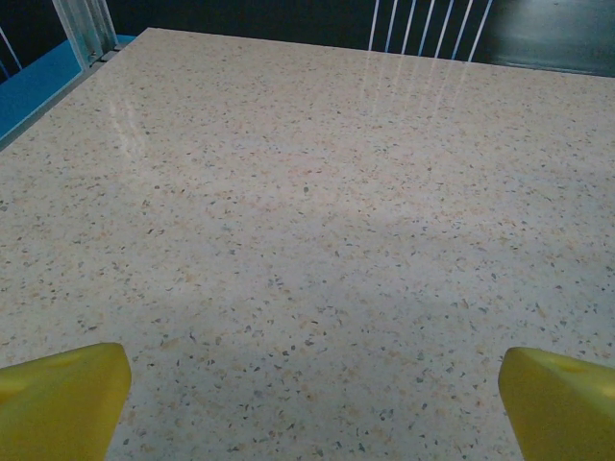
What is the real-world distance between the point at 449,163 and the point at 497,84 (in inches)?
6.32

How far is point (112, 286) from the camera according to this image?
19.6 centimetres

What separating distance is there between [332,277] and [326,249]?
20mm

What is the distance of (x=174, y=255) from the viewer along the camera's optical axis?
0.21 meters

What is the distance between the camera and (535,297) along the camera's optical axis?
204 millimetres

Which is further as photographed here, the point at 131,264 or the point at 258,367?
the point at 131,264

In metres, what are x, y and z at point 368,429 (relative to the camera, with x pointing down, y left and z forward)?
(0.083, -0.025, 0.155)

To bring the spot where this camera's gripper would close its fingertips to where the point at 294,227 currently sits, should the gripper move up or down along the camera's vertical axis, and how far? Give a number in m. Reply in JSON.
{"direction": "up", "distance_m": 0.036}

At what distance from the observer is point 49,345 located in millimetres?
173

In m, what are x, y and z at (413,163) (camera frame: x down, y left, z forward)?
(-0.050, -0.080, 0.281)

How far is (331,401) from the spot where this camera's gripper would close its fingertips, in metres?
0.08

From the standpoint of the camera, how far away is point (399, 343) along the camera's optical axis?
0.18 m

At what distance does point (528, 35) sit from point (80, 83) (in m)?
0.46

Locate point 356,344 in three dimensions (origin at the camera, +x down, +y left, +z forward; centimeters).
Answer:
(5.5, -2.4, 18.0)

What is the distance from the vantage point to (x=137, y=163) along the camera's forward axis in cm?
26.6

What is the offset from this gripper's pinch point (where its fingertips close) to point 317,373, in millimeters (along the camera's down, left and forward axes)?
(31, -3, 77)

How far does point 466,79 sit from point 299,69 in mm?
172

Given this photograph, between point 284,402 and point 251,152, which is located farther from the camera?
point 251,152

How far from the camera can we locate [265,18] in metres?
0.41

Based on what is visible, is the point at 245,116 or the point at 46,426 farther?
the point at 245,116

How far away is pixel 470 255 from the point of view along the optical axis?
222 millimetres

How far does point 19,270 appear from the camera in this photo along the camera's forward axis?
20.1 centimetres

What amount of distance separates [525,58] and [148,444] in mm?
484

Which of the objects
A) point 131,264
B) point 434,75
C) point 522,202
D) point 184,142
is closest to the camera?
point 131,264

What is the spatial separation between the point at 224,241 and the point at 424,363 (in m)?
0.13

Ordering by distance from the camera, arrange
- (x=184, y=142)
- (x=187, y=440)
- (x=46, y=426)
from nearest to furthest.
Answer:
(x=46, y=426)
(x=187, y=440)
(x=184, y=142)

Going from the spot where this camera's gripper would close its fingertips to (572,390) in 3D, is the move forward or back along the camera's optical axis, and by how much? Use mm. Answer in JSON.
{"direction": "back", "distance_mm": 25}
